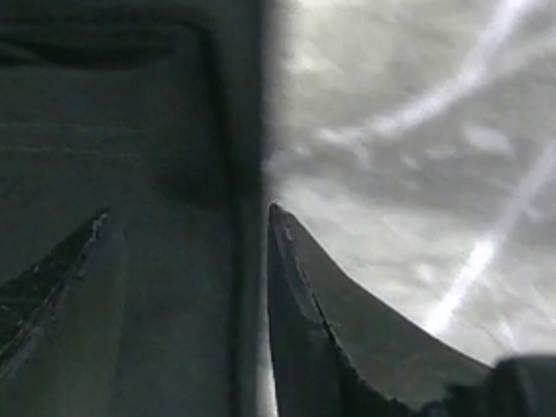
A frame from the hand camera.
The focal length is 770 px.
> Tell me the distance from the viewpoint to pixel (496, 416).
Options: 0.9 in | 0.6 in | 1.5 in | 2.5 in
1.5 in
> Pixel (262, 377) closer than pixel (437, 211)?
Options: No | Yes
No
> Give the depth of pixel (356, 131) relative to the camera.
Options: 6.2 in | 3.1 in | 4.4 in | 8.8 in
6.2 in
> Say whether pixel (430, 275) is located less than 10 in from the camera that shot this.
Options: No | Yes
Yes
> pixel (324, 207) further than 10 in from cam
Options: Yes | No
No
> i need the depth for pixel (488, 242)
Options: 2.2 in | 6.4 in | 3.7 in
6.4 in
> How far is pixel (496, 416) from pixel (262, 377)?
Options: 10.3 in | 6.3 in | 16.8 in
6.3 in
> How far is pixel (488, 242) located from pixel (356, 131)?
Options: 4.1 in | 2.0 in | 1.4 in | 2.9 in
1.4 in
